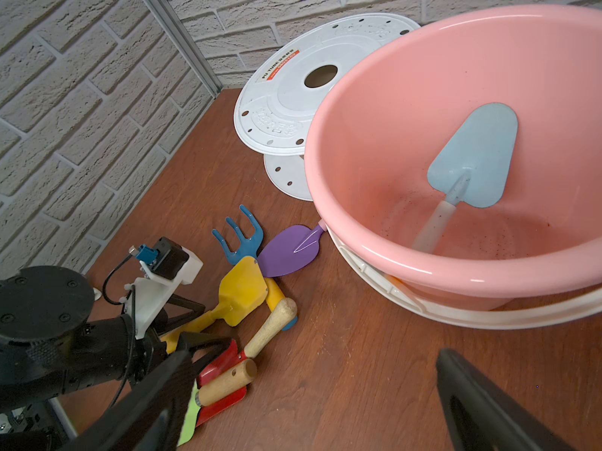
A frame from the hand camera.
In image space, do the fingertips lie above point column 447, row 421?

yes

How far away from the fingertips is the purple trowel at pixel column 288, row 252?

~0.279 metres

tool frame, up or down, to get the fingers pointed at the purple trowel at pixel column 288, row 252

down

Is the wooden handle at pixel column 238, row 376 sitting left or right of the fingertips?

left

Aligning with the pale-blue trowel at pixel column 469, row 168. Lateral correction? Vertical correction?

right by 0.153 metres, up by 0.019 metres

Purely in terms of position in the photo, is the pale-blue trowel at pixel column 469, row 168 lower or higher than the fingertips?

higher

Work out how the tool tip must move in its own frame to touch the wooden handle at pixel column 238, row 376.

left by 0.088 metres, down by 0.186 metres, forward by 0.119 metres

